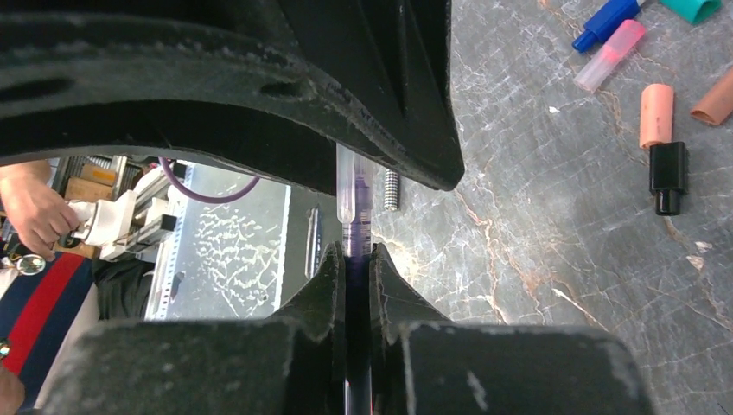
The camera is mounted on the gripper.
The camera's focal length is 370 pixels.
3D distance between the surface at [140, 225] and the surface at [132, 169]: 3.066 m
range to the surface at [348, 303]: 0.087 m
far object the surface at [140, 225] vs the surface at [150, 293]: the surface at [140, 225]
the surface at [702, 222] distance to camera: 0.166 m
distance from the surface at [348, 303] to the surface at [224, 120]: 0.068 m
